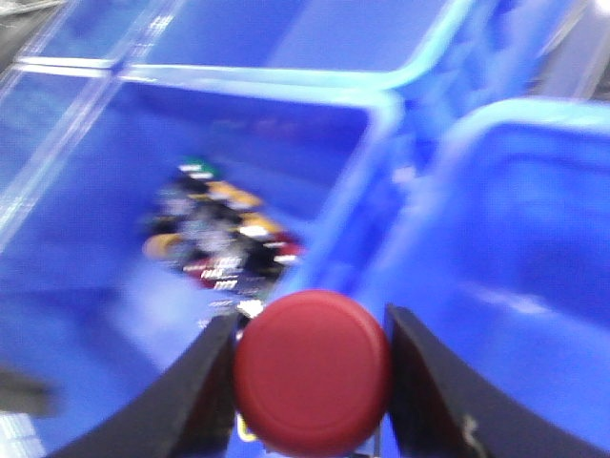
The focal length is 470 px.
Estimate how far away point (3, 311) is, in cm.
51.1
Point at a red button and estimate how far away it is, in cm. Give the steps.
Location: (312, 369)
Edge pixels: (234, 373), (390, 373)
Size in the image = 390 − 234 = 156 px
Actual size ≈ 3.2 cm
Depth = focal length × actual size ÷ size in the image = 470 × 3.2 ÷ 156 = 9.6 cm
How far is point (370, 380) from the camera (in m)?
0.094
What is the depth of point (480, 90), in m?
0.352
